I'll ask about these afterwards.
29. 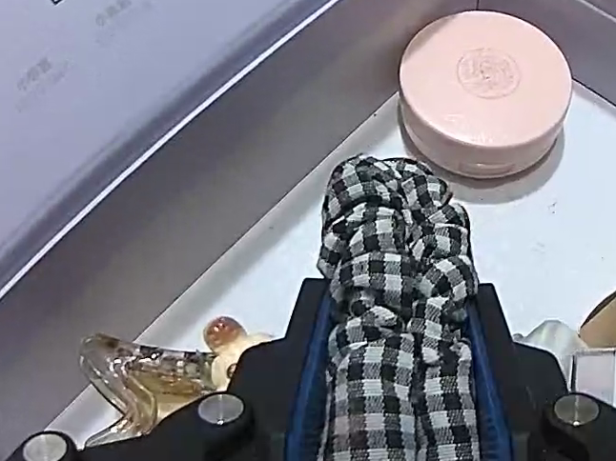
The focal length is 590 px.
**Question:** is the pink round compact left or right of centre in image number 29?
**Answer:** Right

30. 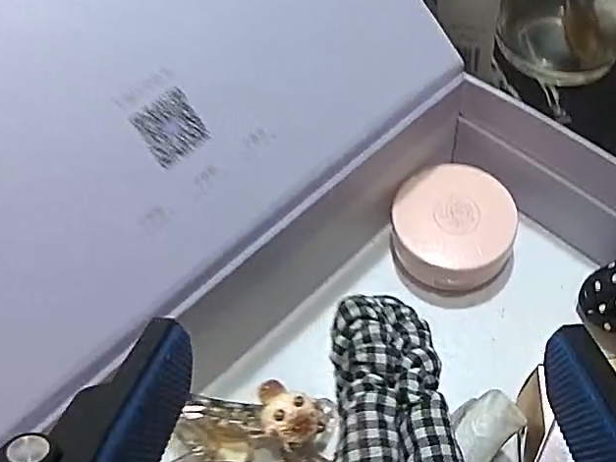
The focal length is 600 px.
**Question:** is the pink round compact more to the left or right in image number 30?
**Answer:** Right

